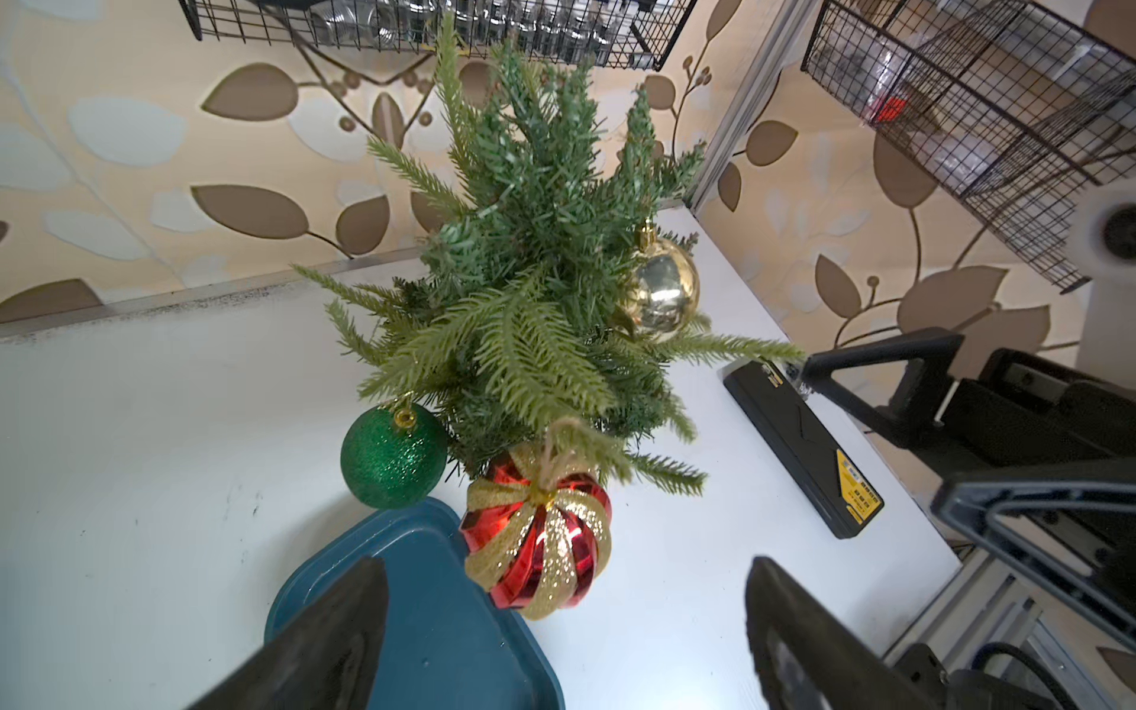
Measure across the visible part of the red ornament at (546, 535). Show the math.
Physical size ≈ 6.8 cm
Edge pixels: (465, 516), (609, 551)
Size in pixels = √((609 - 465)² + (551 - 516)²) = 148 px
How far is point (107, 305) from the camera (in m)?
0.47
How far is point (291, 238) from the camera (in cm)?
52.9
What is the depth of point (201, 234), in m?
0.47
